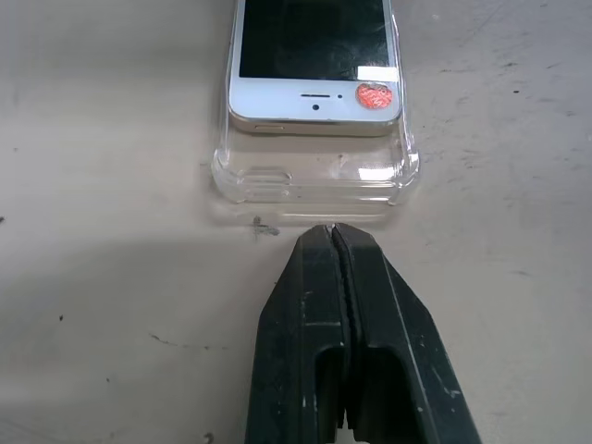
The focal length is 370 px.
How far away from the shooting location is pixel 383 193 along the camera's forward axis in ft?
0.359

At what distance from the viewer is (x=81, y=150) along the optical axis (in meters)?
0.117

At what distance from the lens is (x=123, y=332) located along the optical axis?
9.2cm

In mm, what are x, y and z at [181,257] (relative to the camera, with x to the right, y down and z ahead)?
(-32, 10, 101)

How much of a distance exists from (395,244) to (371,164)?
0.026 m

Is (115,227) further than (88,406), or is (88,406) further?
(115,227)

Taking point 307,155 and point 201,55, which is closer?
point 307,155

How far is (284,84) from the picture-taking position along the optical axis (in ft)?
0.384

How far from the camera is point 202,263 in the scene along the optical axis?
0.101 metres

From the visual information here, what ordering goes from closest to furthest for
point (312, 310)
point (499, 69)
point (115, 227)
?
1. point (312, 310)
2. point (115, 227)
3. point (499, 69)

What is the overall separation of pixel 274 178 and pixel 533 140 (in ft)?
0.284

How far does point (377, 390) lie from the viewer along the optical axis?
0.060 meters

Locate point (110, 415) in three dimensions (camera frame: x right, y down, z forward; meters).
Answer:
(-0.043, 0.045, 0.083)

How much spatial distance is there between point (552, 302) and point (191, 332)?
96 millimetres

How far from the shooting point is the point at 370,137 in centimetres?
11.7

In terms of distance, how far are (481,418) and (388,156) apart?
74 mm

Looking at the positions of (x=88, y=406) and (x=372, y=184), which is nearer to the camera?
(x=88, y=406)

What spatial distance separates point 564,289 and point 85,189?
0.462ft

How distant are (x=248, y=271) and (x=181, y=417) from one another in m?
0.038

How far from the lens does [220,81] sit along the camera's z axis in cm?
12.8

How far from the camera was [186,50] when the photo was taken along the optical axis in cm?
13.5

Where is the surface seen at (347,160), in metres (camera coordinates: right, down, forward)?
(0.016, -0.019, 0.113)

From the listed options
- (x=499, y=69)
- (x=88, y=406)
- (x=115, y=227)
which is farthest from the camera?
(x=499, y=69)
